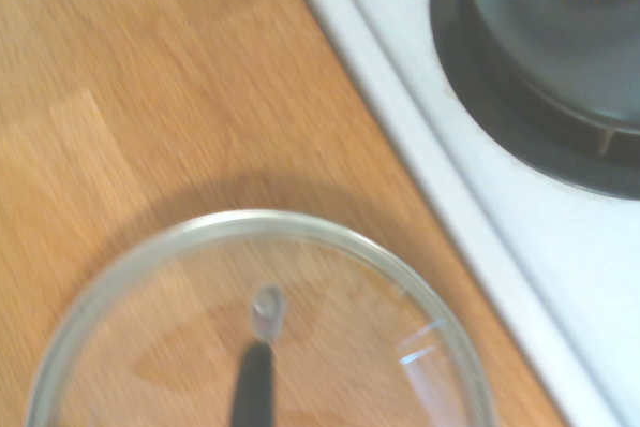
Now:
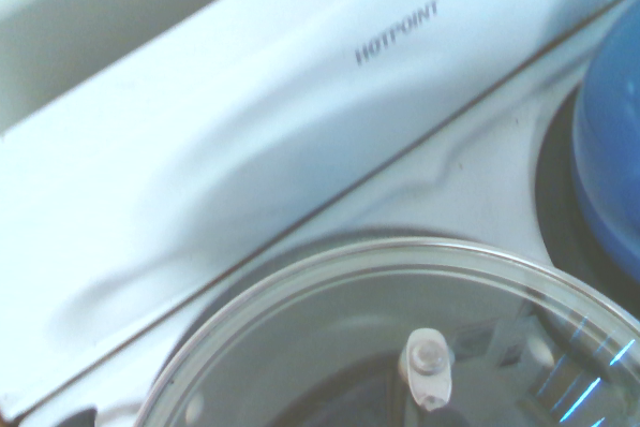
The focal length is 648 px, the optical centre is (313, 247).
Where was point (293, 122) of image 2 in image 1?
out of view
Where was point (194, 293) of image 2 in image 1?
out of view
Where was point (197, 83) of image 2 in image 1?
out of view
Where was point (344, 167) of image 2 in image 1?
out of view
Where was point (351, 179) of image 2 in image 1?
out of view
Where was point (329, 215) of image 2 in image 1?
out of view
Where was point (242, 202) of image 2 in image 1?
out of view
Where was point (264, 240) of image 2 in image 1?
out of view
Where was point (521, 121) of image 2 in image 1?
out of view
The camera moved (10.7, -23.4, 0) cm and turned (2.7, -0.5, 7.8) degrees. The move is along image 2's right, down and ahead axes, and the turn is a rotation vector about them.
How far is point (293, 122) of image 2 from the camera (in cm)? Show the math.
In image 1: out of view, so can't triangulate
Depth: about 29.8 cm
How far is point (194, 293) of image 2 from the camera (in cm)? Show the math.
In image 1: out of view, so can't triangulate
Depth: about 36.7 cm
